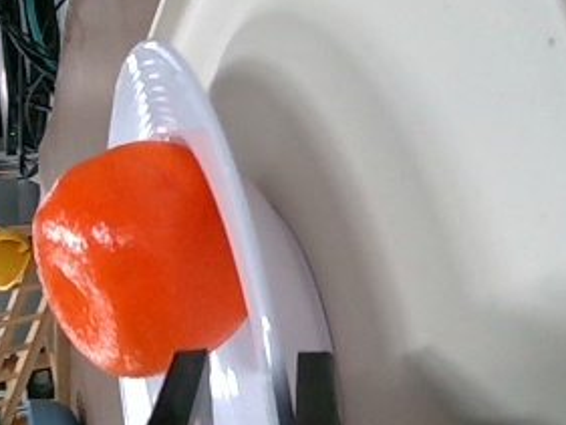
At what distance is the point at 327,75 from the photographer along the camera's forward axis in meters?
0.205

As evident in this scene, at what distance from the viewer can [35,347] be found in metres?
1.027

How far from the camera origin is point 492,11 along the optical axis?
13.6 centimetres

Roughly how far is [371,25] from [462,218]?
5.2 centimetres

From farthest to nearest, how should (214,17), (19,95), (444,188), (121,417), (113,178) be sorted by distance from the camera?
(19,95) → (121,417) → (214,17) → (113,178) → (444,188)

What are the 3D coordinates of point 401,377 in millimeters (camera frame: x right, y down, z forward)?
(28, 39, 191)

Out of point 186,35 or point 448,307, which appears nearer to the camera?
point 448,307

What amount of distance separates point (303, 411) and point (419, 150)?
2.42 inches

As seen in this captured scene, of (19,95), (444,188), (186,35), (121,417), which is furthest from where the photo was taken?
(19,95)

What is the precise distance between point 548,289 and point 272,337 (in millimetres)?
54

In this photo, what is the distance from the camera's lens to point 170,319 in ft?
0.735

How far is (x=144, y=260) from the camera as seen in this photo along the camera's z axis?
22.1 cm

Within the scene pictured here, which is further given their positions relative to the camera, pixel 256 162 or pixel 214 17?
pixel 214 17

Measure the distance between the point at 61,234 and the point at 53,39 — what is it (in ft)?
2.272

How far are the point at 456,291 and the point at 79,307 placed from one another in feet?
0.393

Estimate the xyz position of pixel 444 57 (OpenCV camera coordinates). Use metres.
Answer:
(0.032, -0.031, 0.153)

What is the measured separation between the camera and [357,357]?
0.695ft

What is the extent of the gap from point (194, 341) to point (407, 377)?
0.223 feet

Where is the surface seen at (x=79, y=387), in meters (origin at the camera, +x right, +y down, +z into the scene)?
(-0.237, 0.201, 0.950)

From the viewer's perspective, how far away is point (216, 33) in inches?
11.33

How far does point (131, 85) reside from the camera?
10.23 inches

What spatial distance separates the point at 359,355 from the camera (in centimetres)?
21.0
